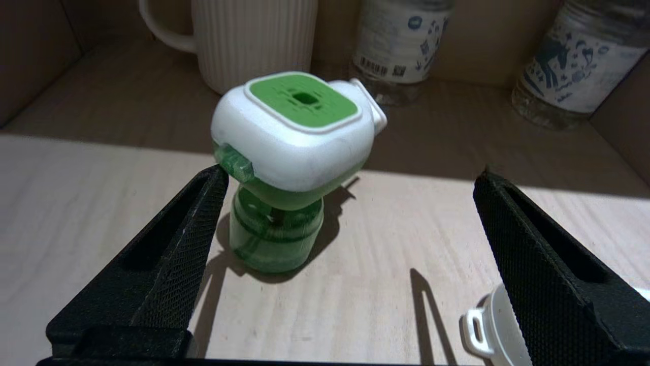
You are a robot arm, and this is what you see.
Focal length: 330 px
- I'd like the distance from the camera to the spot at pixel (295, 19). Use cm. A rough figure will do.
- It's about 22 cm away.
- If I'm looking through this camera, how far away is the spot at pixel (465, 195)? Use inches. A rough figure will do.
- About 9 in from the camera.
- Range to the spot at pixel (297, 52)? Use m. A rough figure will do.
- Roughly 0.24 m.
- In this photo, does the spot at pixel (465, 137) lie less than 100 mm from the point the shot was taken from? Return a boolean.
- False
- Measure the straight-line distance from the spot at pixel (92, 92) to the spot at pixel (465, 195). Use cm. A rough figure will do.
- ~28 cm
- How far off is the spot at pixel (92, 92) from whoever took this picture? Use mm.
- 242 mm.
